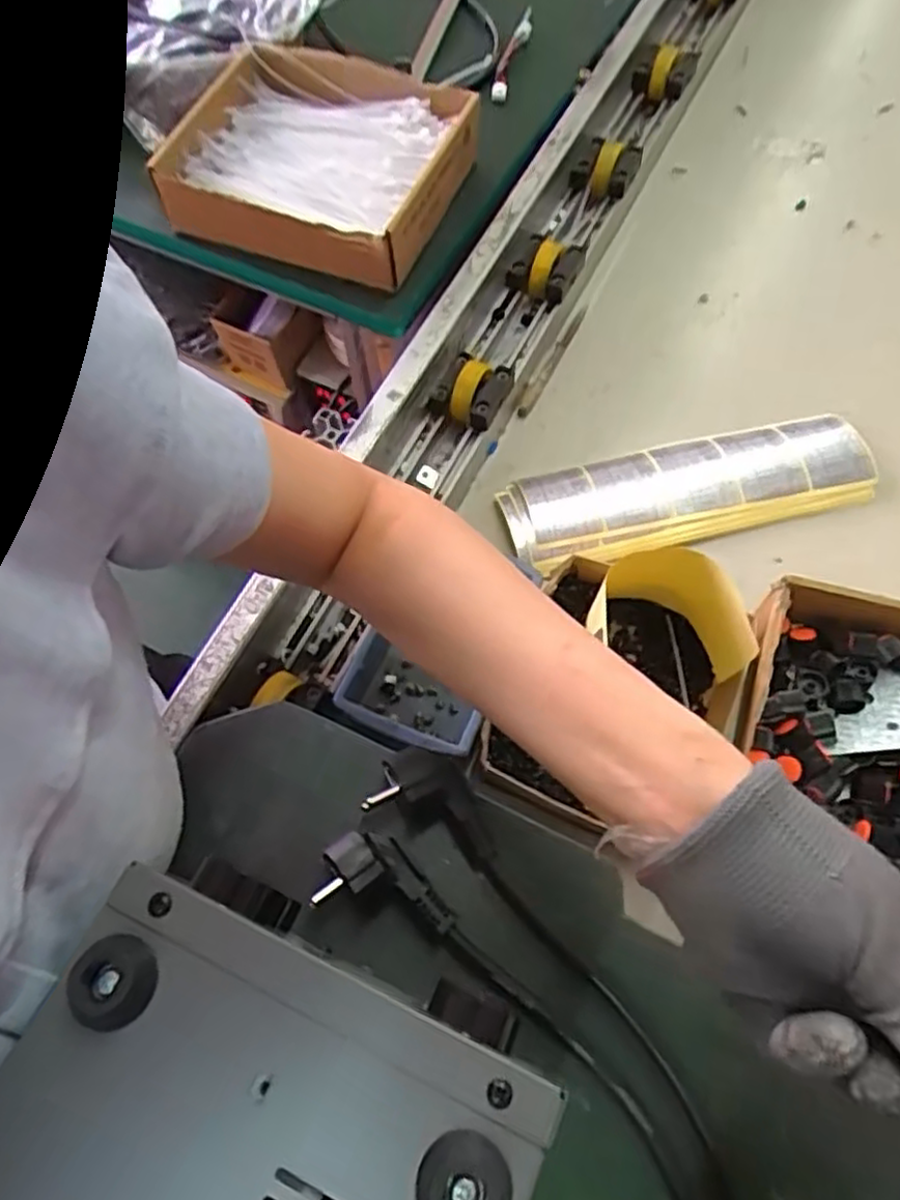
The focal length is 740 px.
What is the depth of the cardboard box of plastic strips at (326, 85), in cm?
61.1
